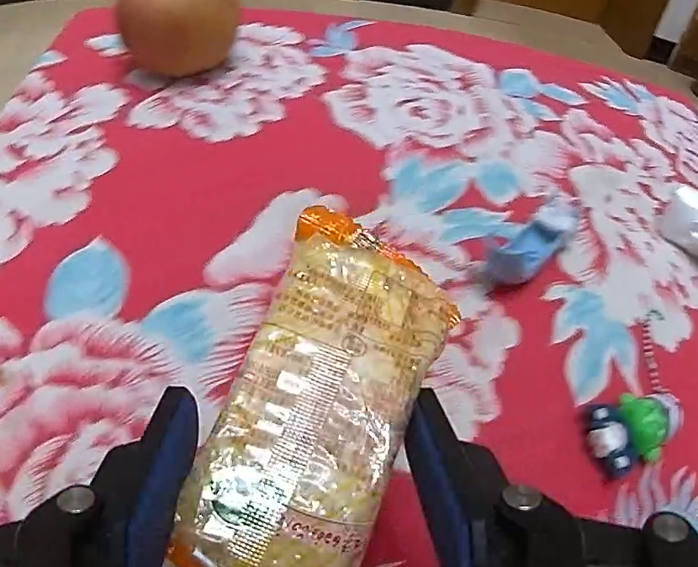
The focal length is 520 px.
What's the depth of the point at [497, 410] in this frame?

Estimated at 17.7 centimeters.

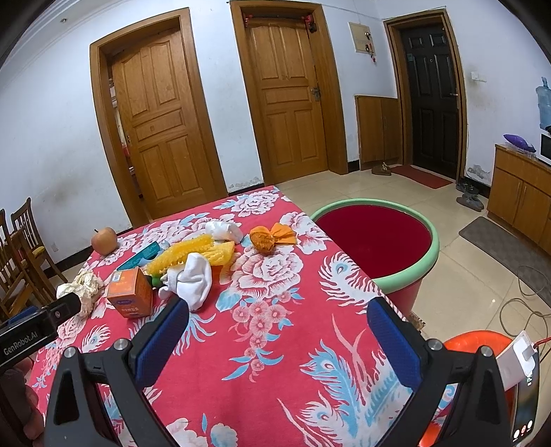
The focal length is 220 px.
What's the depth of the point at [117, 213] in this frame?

Estimated at 162.5 centimeters.

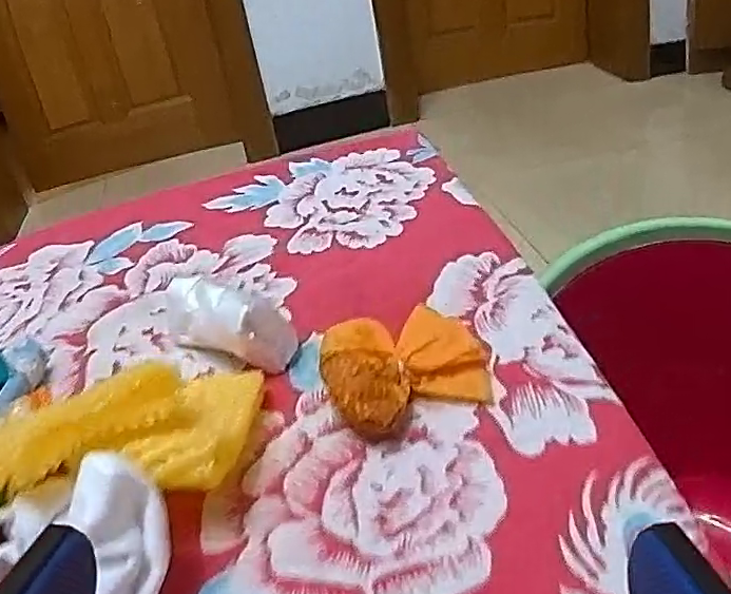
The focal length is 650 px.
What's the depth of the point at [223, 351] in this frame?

Estimated at 30.4 centimeters.

